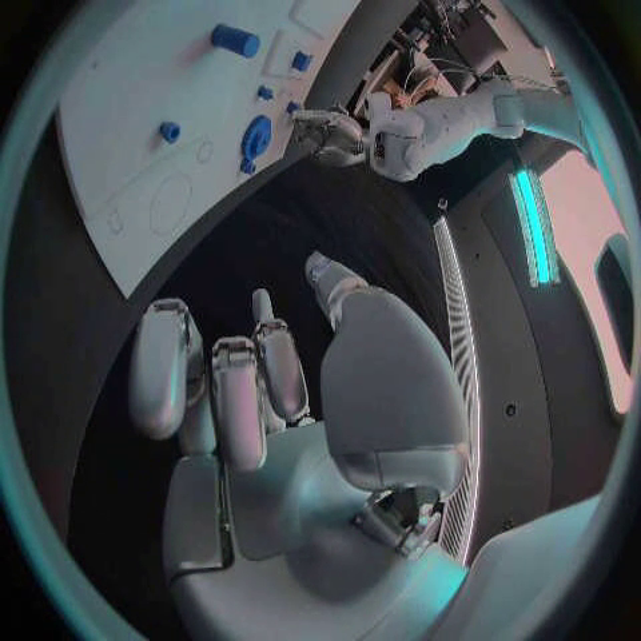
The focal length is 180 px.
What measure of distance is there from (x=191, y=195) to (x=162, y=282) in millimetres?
128

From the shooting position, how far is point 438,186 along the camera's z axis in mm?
1899

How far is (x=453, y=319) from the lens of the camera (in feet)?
4.653

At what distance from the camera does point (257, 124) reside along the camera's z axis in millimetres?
189

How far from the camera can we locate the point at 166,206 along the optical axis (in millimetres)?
147

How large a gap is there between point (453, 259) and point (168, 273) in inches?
94.31

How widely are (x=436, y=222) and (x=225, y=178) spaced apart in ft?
9.792

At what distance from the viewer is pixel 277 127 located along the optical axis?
0.832ft

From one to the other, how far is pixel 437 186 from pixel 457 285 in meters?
1.282

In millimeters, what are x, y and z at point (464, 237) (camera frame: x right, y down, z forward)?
(1786, -803, 1644)

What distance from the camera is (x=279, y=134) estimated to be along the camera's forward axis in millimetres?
276

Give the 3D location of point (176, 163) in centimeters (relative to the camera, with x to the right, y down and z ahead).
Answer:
(-14.2, -12.9, 12.5)

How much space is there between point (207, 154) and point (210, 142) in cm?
1.3

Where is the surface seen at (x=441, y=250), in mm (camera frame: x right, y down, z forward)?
(1612, -718, 1916)

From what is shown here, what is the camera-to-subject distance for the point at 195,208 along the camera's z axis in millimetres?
203

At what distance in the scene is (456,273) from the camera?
158.6 centimetres

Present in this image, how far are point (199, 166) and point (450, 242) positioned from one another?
8.380ft

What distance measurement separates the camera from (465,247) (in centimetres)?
158.2
